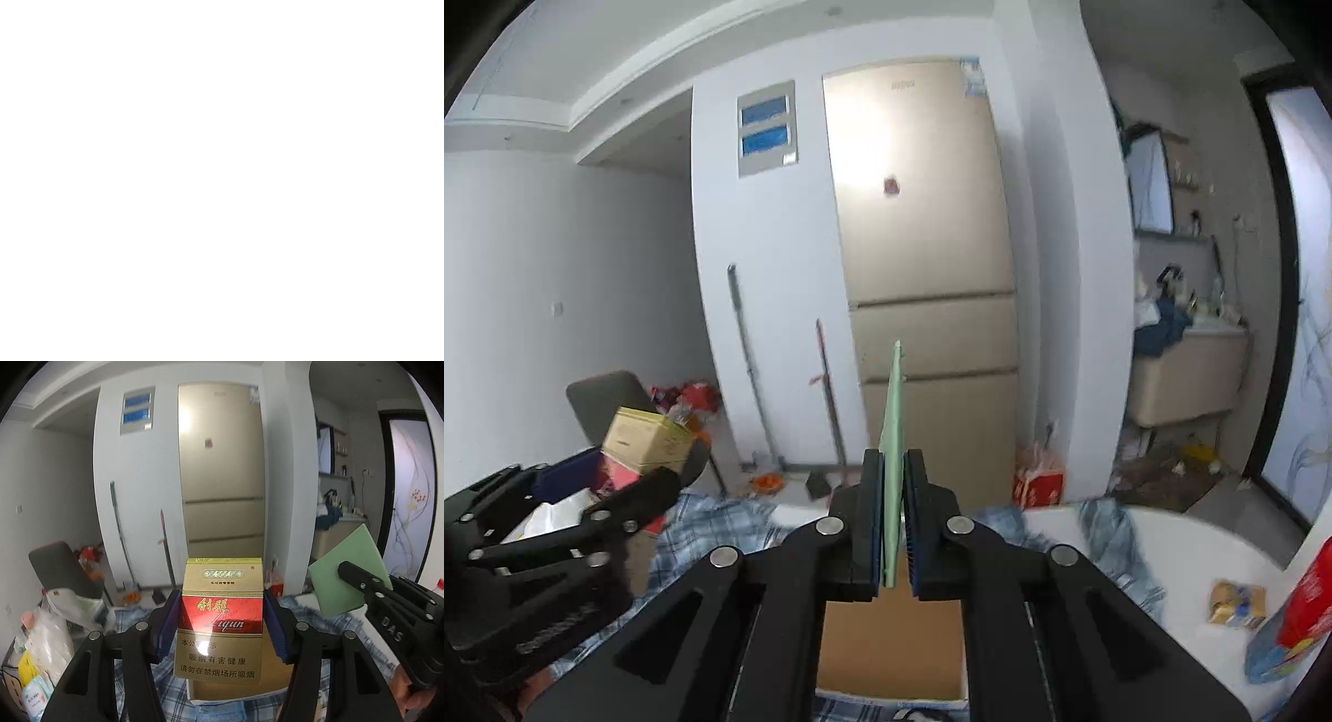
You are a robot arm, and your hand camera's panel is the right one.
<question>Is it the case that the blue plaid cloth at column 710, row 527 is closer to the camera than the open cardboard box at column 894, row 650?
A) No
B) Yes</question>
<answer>A</answer>
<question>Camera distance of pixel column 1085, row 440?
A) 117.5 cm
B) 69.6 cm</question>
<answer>A</answer>
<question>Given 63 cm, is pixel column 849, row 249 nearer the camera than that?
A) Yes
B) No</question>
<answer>B</answer>
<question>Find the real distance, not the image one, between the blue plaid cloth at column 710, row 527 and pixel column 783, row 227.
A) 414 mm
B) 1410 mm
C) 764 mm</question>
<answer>B</answer>
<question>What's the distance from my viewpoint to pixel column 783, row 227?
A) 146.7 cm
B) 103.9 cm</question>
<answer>A</answer>
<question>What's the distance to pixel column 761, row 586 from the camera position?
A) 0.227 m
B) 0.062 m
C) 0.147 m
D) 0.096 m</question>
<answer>B</answer>
